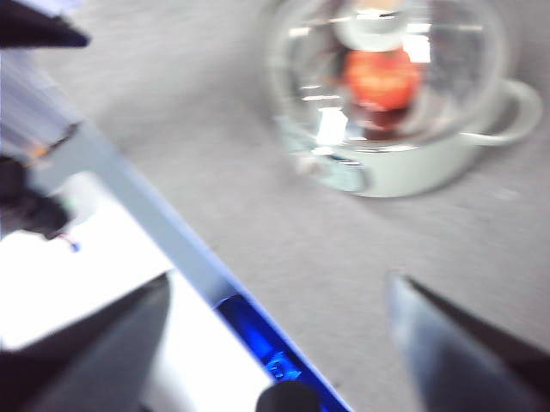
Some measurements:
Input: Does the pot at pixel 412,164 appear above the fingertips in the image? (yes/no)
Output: yes
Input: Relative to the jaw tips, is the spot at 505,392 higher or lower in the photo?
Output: lower
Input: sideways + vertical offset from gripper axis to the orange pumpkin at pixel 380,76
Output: 0.105 meters to the right, 0.050 meters up
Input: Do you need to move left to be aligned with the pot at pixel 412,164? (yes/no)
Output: no
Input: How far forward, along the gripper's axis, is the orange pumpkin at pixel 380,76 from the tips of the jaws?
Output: 0.318 meters
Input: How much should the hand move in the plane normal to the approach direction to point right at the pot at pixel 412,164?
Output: 0.127 meters to the right, 0.026 meters down
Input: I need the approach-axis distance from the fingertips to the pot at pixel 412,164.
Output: 0.247 meters
